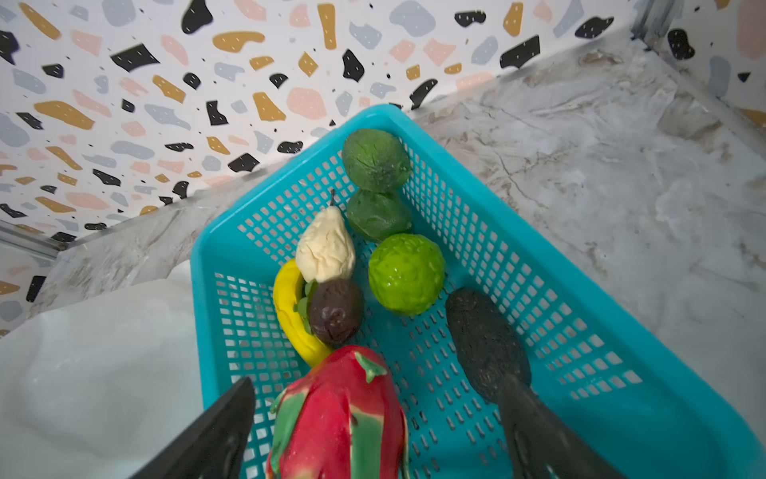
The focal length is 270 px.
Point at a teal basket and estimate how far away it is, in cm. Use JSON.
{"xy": [610, 380], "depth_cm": 16.0}
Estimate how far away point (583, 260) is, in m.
0.256
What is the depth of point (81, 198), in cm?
53.5
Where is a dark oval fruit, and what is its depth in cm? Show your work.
Location: (336, 308)
Edge pixels: (310, 305), (361, 318)
Size in pixels = sqrt((361 - 310)^2 + (318 - 305)^2) = 53 px
True size: about 5.1 cm
Distance from the camera = focal length * true size / size in pixels = 270 * 5.1 / 53 = 26.0 cm
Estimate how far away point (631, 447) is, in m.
0.155
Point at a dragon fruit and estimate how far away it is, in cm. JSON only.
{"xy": [341, 421], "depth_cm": 16.4}
